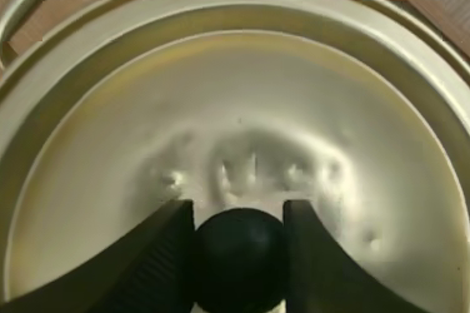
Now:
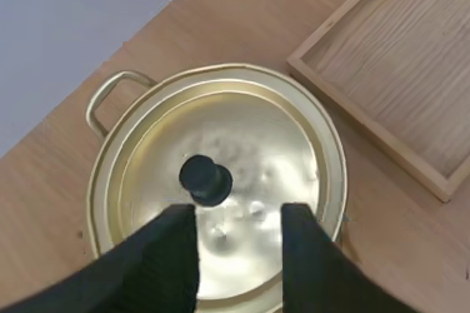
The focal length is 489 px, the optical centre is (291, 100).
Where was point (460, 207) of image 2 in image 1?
out of view
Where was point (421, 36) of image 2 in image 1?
out of view
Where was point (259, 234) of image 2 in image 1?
out of view
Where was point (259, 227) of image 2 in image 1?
hidden
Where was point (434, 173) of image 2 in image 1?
out of view
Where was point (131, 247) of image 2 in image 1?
on the gripper
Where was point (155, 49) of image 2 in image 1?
out of view
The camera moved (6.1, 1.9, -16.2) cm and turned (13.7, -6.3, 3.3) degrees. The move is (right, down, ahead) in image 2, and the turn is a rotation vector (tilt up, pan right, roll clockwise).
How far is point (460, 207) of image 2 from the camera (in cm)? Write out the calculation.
In image 1: out of view, so can't triangulate
Depth ≈ 34.0 cm
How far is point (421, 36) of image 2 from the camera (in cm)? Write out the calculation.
In image 1: out of view, so can't triangulate
Depth ≈ 39.0 cm
